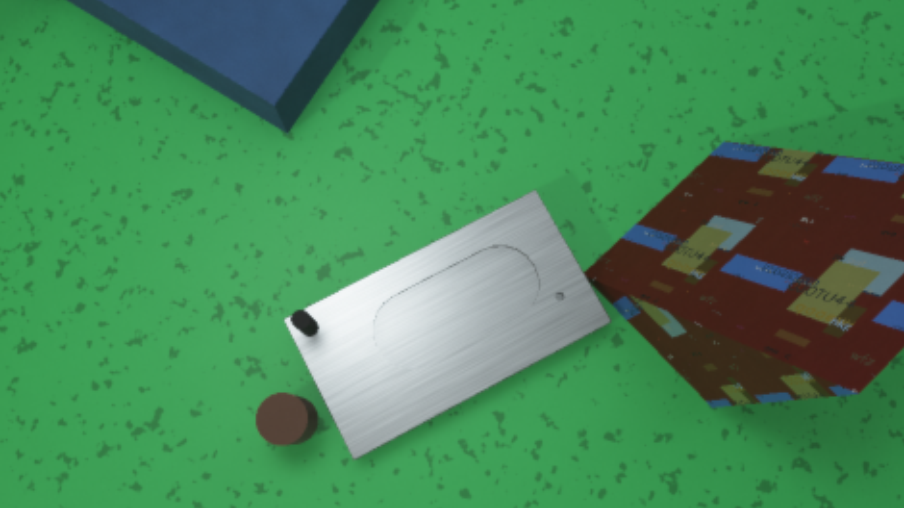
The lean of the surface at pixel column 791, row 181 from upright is 33°.
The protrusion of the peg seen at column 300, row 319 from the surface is 3.0 cm.
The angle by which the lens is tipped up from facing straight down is 12°.
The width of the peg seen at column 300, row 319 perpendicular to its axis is 0.9 cm.
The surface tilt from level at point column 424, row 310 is 0°.
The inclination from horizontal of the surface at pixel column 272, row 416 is 0°.
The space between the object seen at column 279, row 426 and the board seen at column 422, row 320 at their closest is 0.6 cm.
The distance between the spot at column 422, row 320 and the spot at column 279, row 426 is 8.3 cm.
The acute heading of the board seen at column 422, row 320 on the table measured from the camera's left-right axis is 28°.
